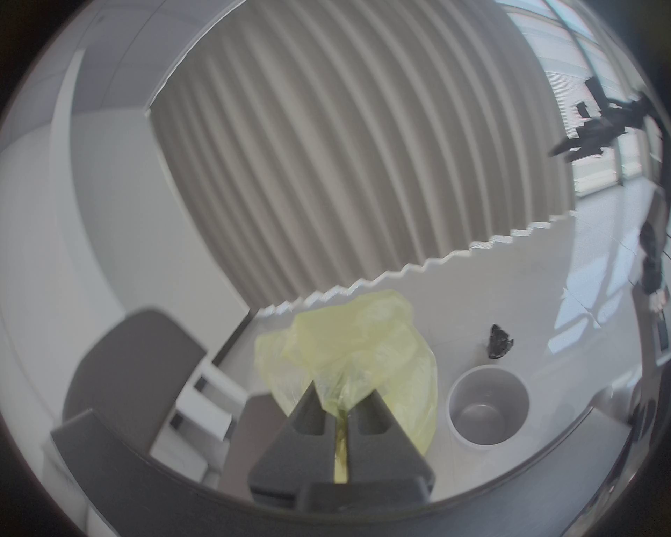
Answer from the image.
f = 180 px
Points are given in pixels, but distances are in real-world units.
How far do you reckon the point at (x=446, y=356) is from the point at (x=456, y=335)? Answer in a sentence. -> The straight-line distance between the point at (x=446, y=356) and the point at (x=456, y=335) is 12.4 centimetres.
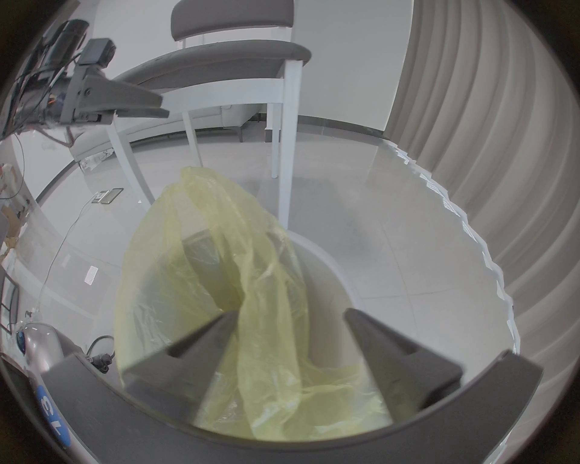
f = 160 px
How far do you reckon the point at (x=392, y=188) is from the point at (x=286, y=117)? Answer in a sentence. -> The straight-line distance between the point at (x=392, y=188) and the point at (x=286, y=117) is 78.8 centimetres.
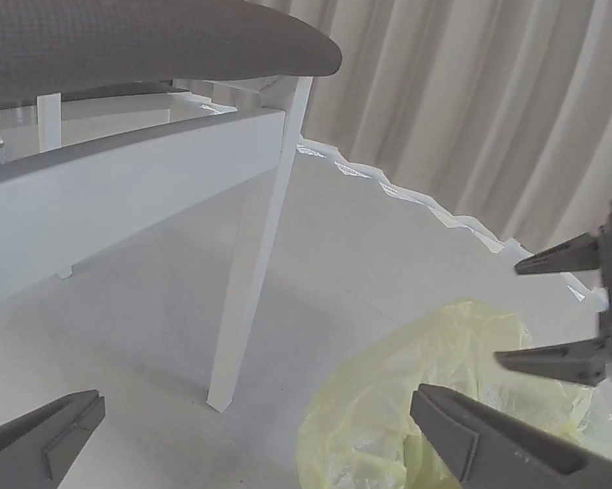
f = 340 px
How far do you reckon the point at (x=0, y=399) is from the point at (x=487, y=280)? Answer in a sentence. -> The straight-line distance between the point at (x=0, y=399) and the point at (x=487, y=280) is 111.5 centimetres.
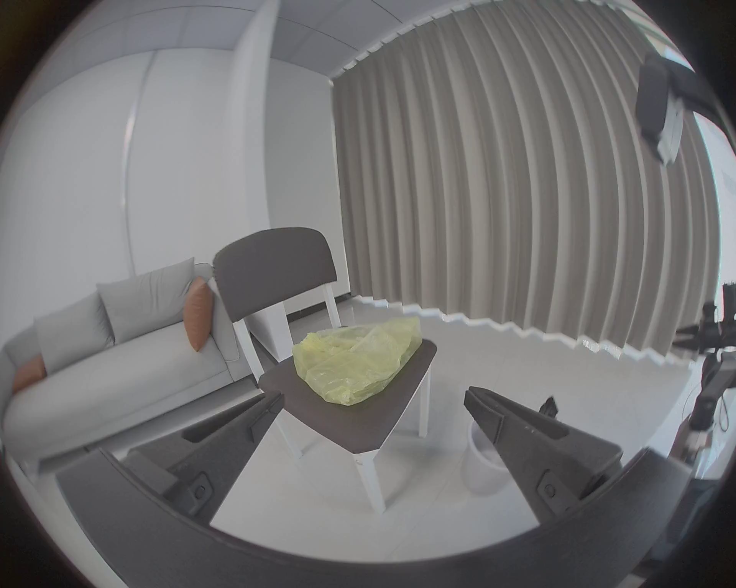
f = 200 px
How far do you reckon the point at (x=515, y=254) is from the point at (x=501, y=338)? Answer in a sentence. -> The straight-line distance between the point at (x=515, y=254) and the point at (x=501, y=338) is 64.2 centimetres.
